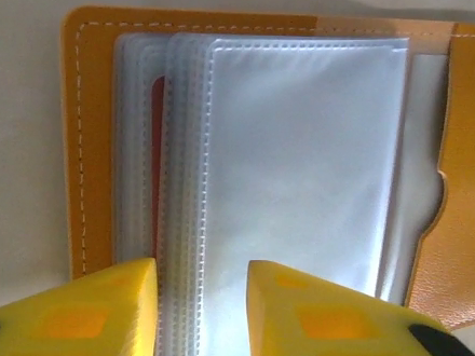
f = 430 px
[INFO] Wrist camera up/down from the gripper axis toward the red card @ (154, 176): up
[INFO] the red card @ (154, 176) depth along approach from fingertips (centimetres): 0.7
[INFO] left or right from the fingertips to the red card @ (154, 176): left
